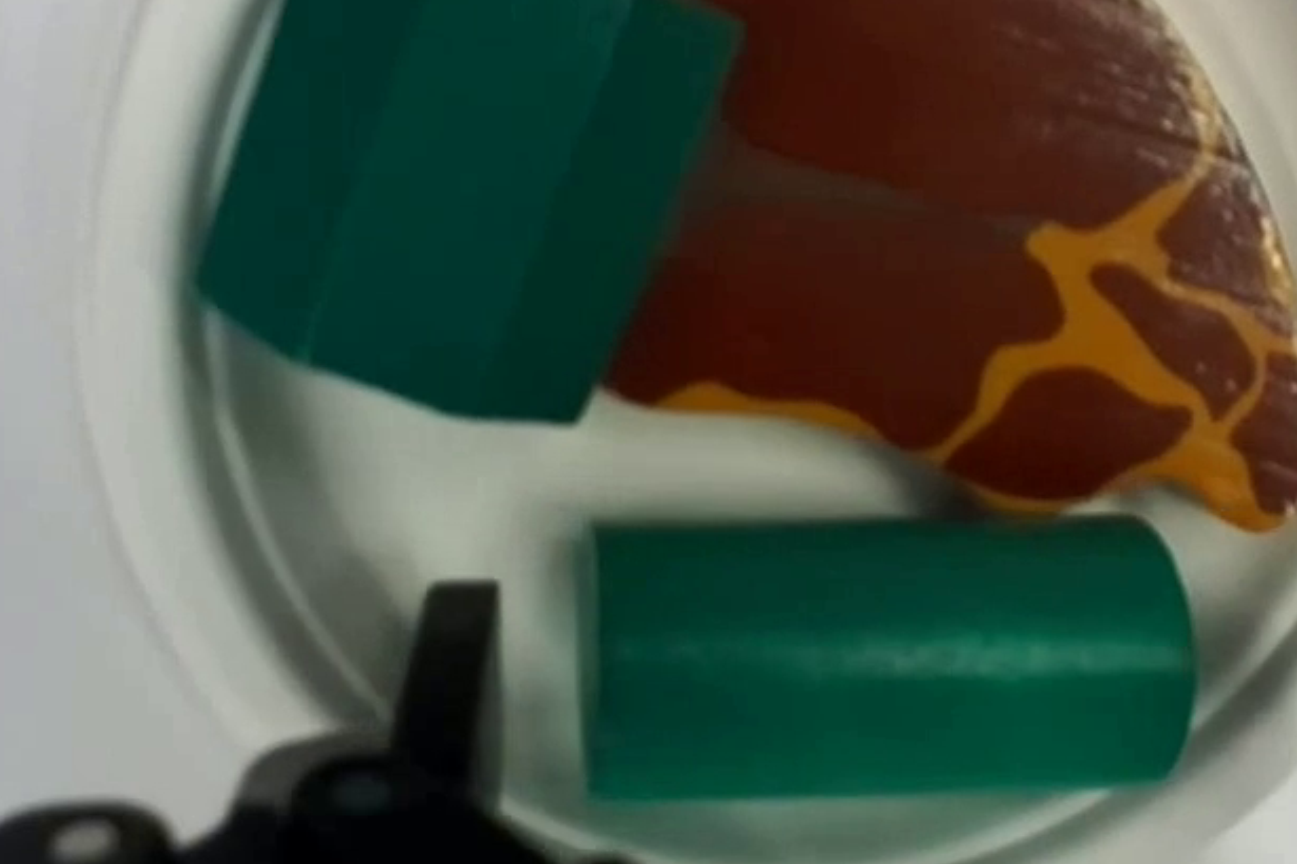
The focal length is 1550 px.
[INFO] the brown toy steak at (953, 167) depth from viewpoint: 163 mm.
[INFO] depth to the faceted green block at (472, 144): 137 mm.
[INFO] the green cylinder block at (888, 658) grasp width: 30 mm.
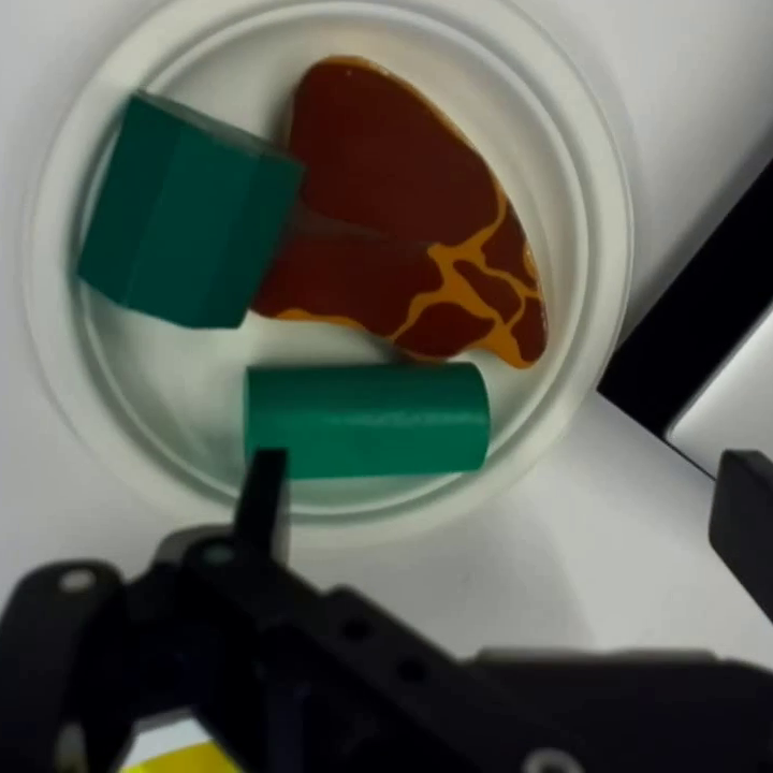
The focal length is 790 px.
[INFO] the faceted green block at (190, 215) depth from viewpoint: 167 mm.
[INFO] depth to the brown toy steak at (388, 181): 196 mm.
